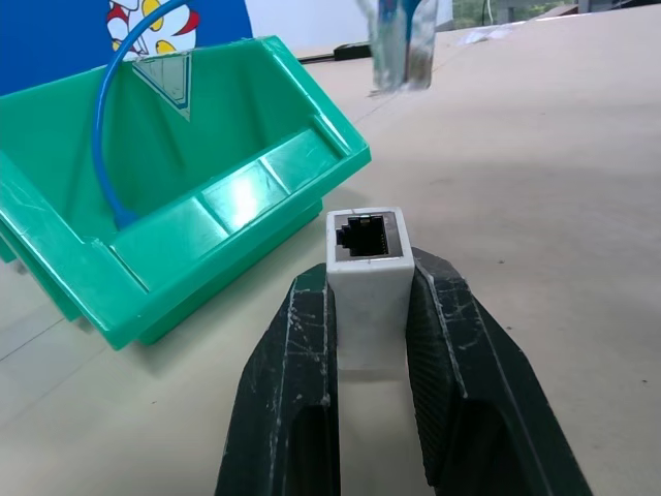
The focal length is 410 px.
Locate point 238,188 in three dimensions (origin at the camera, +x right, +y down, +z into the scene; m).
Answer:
(-0.034, -0.022, 0.148)

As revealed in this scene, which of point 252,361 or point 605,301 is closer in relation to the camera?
point 252,361

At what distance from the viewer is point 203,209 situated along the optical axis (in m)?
0.140

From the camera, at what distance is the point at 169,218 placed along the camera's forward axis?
0.133 metres

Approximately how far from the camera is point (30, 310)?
180 millimetres

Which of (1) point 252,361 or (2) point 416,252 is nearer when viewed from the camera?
(1) point 252,361

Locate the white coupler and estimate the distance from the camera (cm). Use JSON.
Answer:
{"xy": [369, 293], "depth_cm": 8.6}

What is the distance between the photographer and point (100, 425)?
0.118 metres

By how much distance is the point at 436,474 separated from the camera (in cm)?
6.7

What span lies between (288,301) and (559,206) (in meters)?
0.132

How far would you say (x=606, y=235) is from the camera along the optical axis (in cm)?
14.1

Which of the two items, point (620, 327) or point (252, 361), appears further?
point (620, 327)

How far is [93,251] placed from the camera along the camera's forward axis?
11.9 cm

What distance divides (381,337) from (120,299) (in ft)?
0.245

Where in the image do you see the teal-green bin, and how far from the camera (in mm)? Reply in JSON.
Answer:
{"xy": [223, 213], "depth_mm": 142}

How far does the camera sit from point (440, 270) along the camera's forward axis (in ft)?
0.265

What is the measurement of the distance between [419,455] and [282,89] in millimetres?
154

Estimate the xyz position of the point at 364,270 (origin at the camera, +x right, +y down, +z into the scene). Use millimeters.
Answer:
(7, 4, 83)

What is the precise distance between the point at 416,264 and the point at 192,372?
0.275ft
